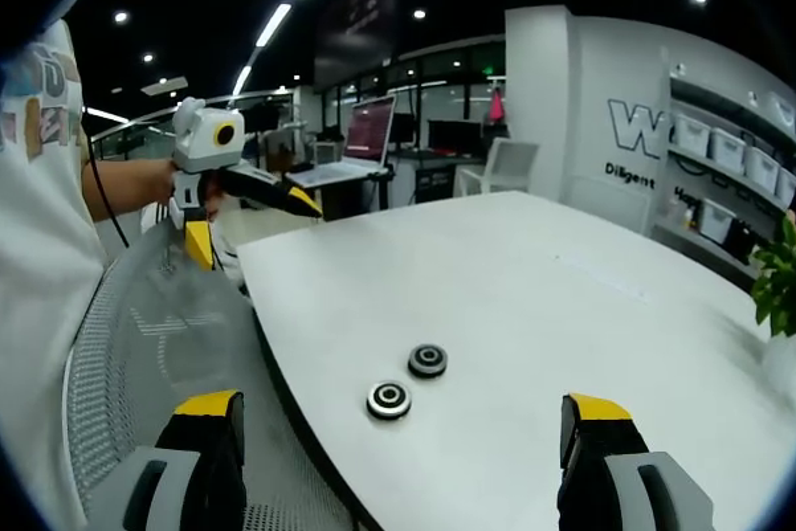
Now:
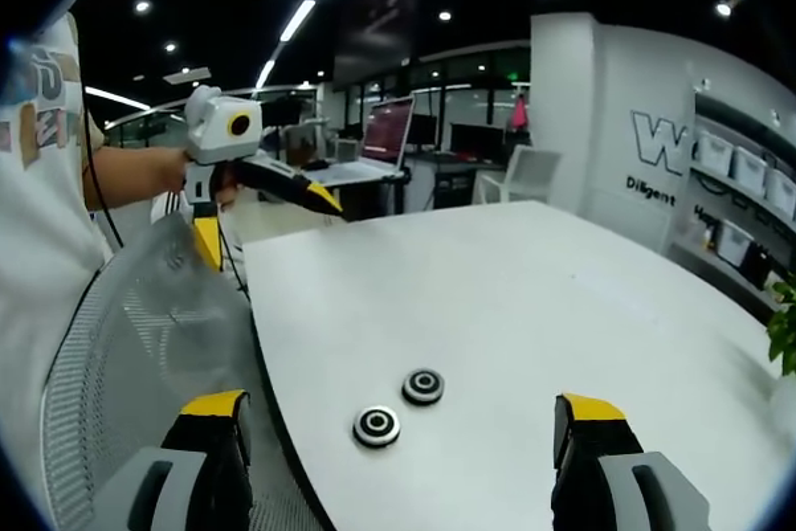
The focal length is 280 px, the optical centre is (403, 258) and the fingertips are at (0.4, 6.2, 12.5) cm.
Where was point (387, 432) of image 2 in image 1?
[399, 404]
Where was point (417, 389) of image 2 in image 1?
[422, 363]
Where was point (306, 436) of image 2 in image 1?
[322, 416]
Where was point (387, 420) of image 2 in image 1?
[398, 393]
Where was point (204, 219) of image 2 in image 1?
[196, 222]
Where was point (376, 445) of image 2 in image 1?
[389, 417]
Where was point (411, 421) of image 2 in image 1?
[419, 393]
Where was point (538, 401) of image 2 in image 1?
[536, 373]
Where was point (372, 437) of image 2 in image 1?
[385, 409]
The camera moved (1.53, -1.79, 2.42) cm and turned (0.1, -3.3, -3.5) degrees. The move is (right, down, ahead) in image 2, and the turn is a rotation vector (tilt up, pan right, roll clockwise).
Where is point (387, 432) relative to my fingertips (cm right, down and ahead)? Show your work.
Same point in image 1: (399, 404)
Lens distortion: too large to triangulate
Estimated depth ~ 21.3 cm
Right of the camera ~ -1.4 cm
Down from the camera ~ 15.5 cm
Offset = (right, down, depth) - fingertips = (-1.4, 15.5, 21.3) - (0.4, 6.2, 12.5) = (-1.8, 9.3, 8.8) cm
If I closed now, would that point be between the fingertips? no
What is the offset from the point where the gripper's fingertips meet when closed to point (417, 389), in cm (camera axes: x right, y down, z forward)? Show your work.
Same point in image 1: (422, 363)
Lens distortion: too large to triangulate
Estimated depth ~ 25.8 cm
Right of the camera ~ 1.4 cm
Down from the camera ~ 13.2 cm
Offset = (right, down, depth) - fingertips = (1.4, 13.2, 25.8) - (0.4, 6.2, 12.5) = (1.0, 7.0, 13.3) cm
If I closed now, would that point be between the fingertips? no
